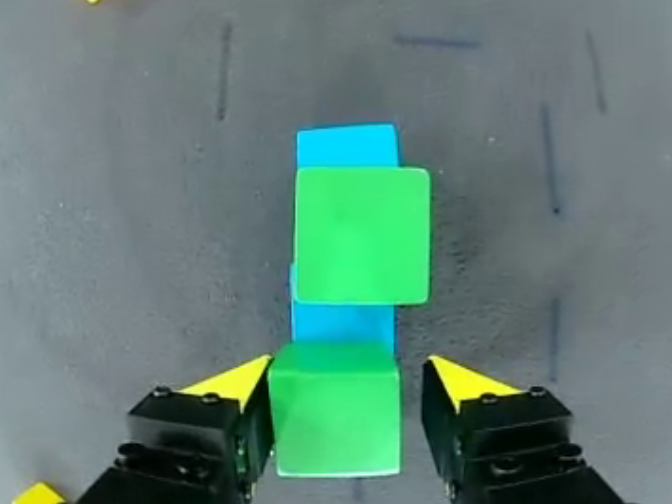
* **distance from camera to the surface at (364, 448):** 3.4 in
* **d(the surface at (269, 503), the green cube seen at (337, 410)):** 4.1 in
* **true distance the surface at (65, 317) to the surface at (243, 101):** 4.9 in
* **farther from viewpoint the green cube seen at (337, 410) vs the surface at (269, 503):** The surface at (269, 503)
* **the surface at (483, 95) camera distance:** 5.5 in
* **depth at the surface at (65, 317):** 6.0 in
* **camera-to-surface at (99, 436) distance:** 6.0 in
